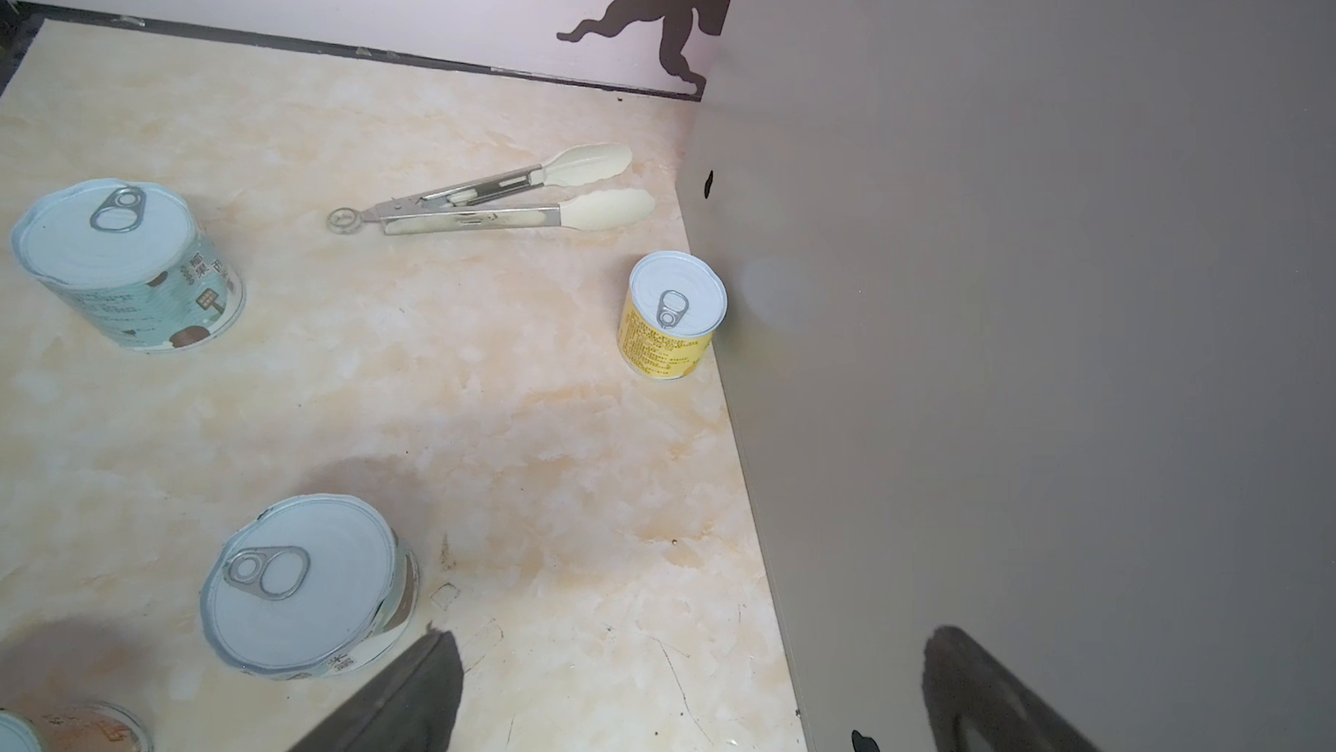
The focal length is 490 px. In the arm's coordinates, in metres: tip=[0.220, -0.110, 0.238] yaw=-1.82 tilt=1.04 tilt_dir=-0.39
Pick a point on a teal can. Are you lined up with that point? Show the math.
Teal can: at (109, 241)
Spot straight below the gripper: (588, 695)
Error right in the image ≈ -0.285 m
Error up in the image ≈ 0.200 m
Image right, in the arm's axes = (cos(yaw), sin(yaw)) = (cos(-1.82), sin(-1.82)) = (-0.247, -0.969)
Image up, in the arm's axes = (-sin(yaw), cos(yaw)) = (0.969, -0.247)
Move = error right × image right + error up × image up = -0.285 × (-0.247, -0.969) + 0.200 × (0.969, -0.247) = (0.264, 0.227) m
Target = tip + move = (0.220, -0.110) + (0.264, 0.227) = (0.484, 0.117) m
Length of the move = √(0.264² + 0.227²) = 0.348 m
Lined up (within 0.02 m)? 0.348 ≥ 0.02, so no
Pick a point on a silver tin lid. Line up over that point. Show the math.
Silver tin lid: at (295, 590)
Spot straight below the gripper: (588, 695)
Error right in the image ≈ -0.140 m
Error up in the image ≈ 0.038 m
Image right, in the arm's axes = (cos(yaw), sin(yaw)) = (cos(-1.82), sin(-1.82)) = (-0.247, -0.969)
Image up, in the arm's axes = (-sin(yaw), cos(yaw)) = (0.969, -0.247)
Move = error right × image right + error up × image up = -0.140 × (-0.247, -0.969) + 0.038 × (0.969, -0.247) = (0.071, 0.126) m
Target = tip + move = (0.220, -0.110) + (0.071, 0.126) = (0.291, 0.016) m
Length of the move = √(0.071² + 0.126²) = 0.145 m
Lined up already (within 0.02 m)? 0.145 ≥ 0.02, so no
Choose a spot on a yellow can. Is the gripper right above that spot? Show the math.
Yellow can: at (676, 299)
Spot straight below the gripper: (588, 695)
Error right in the image ≈ 0.038 m
Error up in the image ≈ 0.233 m
Image right, in the arm's axes = (cos(yaw), sin(yaw)) = (cos(-1.82), sin(-1.82)) = (-0.247, -0.969)
Image up, in the arm's axes = (-sin(yaw), cos(yaw)) = (0.969, -0.247)
Move = error right × image right + error up × image up = 0.038 × (-0.247, -0.969) + 0.233 × (0.969, -0.247) = (0.216, -0.094) m
Target = tip + move = (0.220, -0.110) + (0.216, -0.094) = (0.436, -0.204) m
Length of the move = √(0.216² + (-0.094)²) = 0.236 m
Lined up (within 0.02 m)? 0.236 ≥ 0.02, so no
